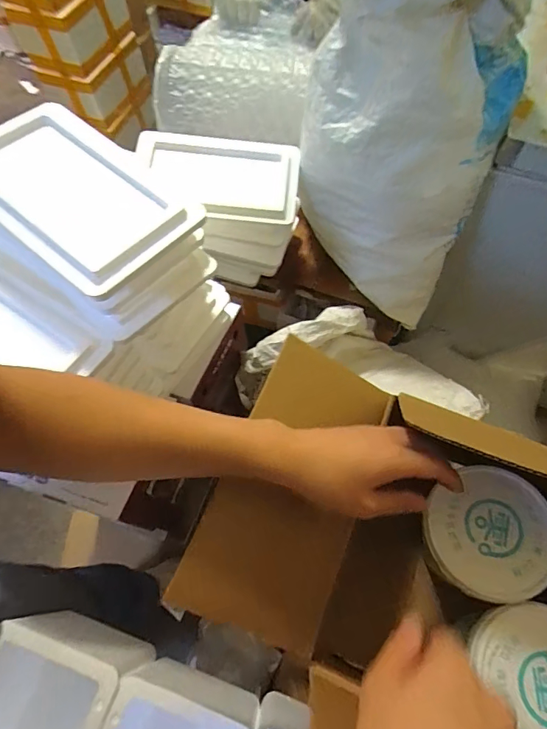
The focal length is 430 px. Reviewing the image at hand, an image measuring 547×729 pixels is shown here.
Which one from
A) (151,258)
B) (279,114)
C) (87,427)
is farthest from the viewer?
(279,114)

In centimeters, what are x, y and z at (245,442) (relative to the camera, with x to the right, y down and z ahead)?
(-2.1, 6.2, 34.0)

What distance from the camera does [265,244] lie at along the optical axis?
2.431 feet

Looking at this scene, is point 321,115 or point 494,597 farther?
point 321,115

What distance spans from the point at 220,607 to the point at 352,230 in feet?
1.956

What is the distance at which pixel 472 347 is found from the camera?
111.6 cm

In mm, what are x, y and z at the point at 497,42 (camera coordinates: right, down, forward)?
(306, -441, 559)

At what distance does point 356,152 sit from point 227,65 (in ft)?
1.331

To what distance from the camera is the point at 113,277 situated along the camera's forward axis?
1.465 feet

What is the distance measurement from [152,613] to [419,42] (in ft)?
4.090

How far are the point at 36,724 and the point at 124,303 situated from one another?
60.9 centimetres

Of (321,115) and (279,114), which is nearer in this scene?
(321,115)

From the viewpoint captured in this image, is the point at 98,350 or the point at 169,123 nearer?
the point at 98,350

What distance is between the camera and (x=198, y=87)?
85.4 cm

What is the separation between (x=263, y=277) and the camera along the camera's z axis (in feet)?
2.887

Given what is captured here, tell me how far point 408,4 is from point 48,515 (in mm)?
1421

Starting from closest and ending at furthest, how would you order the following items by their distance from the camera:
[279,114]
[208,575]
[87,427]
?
[87,427], [208,575], [279,114]

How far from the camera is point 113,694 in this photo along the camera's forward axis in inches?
19.33

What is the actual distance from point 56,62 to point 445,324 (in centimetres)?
174.8

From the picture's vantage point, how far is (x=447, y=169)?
621mm

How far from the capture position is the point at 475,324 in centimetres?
105.2

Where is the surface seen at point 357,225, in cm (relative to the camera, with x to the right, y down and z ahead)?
(14.3, -23.8, 71.6)

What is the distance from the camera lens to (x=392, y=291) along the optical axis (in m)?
0.801
